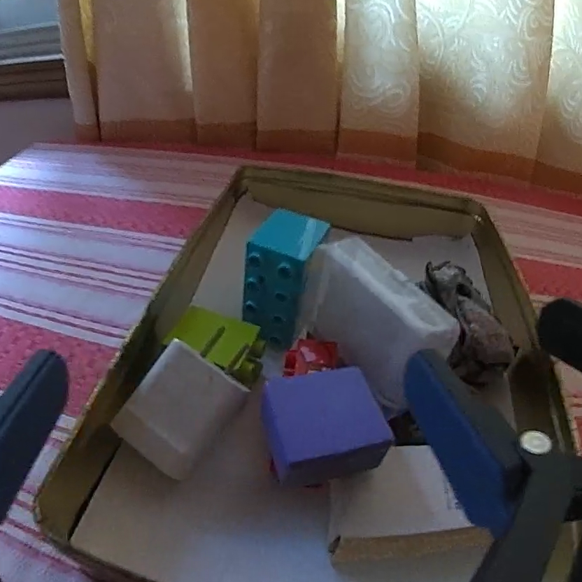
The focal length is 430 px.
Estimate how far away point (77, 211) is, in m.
0.36
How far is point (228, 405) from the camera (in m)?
0.15
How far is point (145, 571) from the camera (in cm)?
12.0
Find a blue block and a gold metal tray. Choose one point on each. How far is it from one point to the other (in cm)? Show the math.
Blue block: at (280, 249), depth ~ 19.9 cm
Gold metal tray: at (353, 201), depth ~ 32.0 cm
Offset across the image ~ 7.7 cm
Depth offset = 32.0 - 19.9 = 12.1 cm
Distance = sqrt(offset across the image**2 + depth offset**2) = sqrt(7.7**2 + 12.1**2) = 14.3 cm
